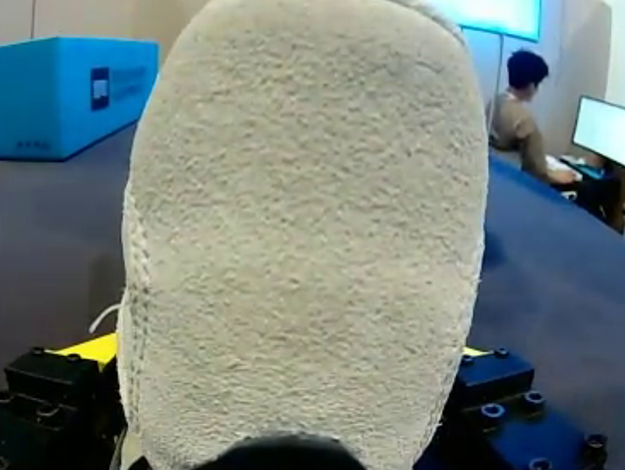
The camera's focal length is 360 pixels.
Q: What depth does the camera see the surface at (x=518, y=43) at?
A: The depth is 154.2 cm.
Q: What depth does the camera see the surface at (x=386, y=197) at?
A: The depth is 4.8 cm.
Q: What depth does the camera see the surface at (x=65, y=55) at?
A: The depth is 28.3 cm.
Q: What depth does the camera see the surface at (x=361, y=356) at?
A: The depth is 5.1 cm.
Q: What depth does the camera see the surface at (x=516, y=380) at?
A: The depth is 7.2 cm.
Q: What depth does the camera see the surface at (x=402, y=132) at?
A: The depth is 4.6 cm.
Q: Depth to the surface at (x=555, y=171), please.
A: Maybe 167.2 cm.
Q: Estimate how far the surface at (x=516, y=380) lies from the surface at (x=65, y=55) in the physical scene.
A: Around 43.6 cm, point to point.
